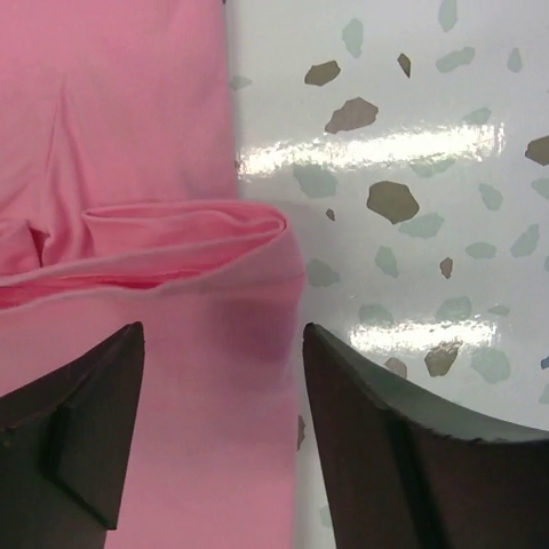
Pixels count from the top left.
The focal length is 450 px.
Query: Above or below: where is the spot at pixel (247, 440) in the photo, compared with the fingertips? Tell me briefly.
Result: The spot at pixel (247, 440) appears below the fingertips in the photo.
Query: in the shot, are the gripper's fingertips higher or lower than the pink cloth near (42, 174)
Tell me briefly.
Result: In the shot, the gripper's fingertips appear lower than the pink cloth near (42, 174).
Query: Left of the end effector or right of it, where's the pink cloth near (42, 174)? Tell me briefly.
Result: Left, as far as I can tell.
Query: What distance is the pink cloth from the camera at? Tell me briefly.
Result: Around 193 millimeters.
